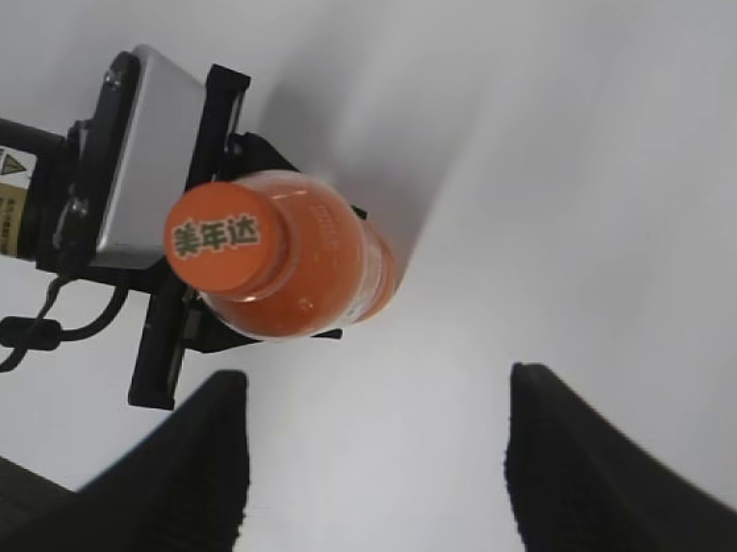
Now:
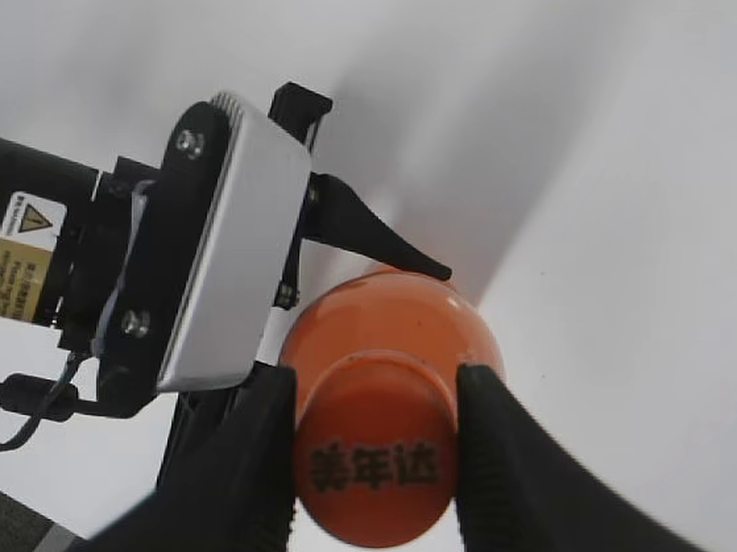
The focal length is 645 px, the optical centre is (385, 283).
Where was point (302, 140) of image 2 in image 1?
[228, 111]
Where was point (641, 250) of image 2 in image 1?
[540, 198]
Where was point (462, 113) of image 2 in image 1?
[379, 98]
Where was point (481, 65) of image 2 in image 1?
[391, 57]
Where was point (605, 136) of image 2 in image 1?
[500, 105]
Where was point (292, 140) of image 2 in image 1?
[189, 76]
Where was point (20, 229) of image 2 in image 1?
[1, 173]
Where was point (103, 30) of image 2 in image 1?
[78, 60]
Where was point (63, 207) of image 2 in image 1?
[35, 156]
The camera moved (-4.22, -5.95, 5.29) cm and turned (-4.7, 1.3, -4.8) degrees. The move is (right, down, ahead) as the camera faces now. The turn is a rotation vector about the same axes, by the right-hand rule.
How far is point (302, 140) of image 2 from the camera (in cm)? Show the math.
In image 1: (228, 111)
Lens distortion: small
With the camera's turn undone = (228, 111) rotated by (4.7, -1.3, 4.8) degrees = (226, 38)
Parallax in y = 38 - 140 = -102 px
Pixels from centre = 38 - 283 = -245 px
Depth = (focal length · move down - pixels from centre · move ahead) / parallax = (645 · (-5.95) - (-245) · 5.29) / (-102) = (-3837.75 - (-1296.05)) / (-102) = -2541.7 / (-102) = 24.9 cm
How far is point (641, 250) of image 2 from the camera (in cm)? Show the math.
In image 1: (540, 198)
Lens distortion: small
With the camera's turn undone = (540, 198) rotated by (4.7, -1.3, 4.8) degrees = (535, 157)
Parallax in x = 535 - 641 = -106 px
Pixels from centre = 535 - 385 = 150 px
Depth = (focal length · move right - pixels from centre · move ahead) / parallax = (645 · (-4.22) - 150 · 5.29) / (-106) = (-2721.9 - 793.5) / (-106) = -3515.4 / (-106) = 33.2 cm
